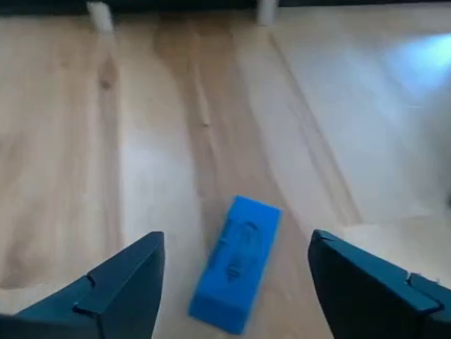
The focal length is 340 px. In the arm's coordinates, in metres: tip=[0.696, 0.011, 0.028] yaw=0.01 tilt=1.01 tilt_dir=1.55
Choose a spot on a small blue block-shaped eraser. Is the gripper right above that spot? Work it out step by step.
Small blue block-shaped eraser: pixel (235, 262)
Spot straight below the gripper: (237, 266)
Gap right in the picture ≈ -0.001 m
Gap up in the picture ≈ 0.001 m
Picture right, in the arm's axes = (cos(yaw), sin(yaw)) = (cos(0.01), sin(0.01)) = (1.000, 0.010)
Picture up, in the arm's axes = (-sin(yaw), cos(yaw)) = (-0.010, 1.000)
Move = gap right × picture right + gap up × picture up = -0.001 × (1.000, 0.010) + 0.001 × (-0.010, 1.000) = (-0.001, 0.001) m
Target = tip + move = (0.696, 0.011) + (-0.001, 0.001) = (0.695, 0.012) m
Distance to move = √((-0.001)² + 0.001²) = 0.001 m
Lined up (within 0.02 m)? 0.001 < 0.02, so yes
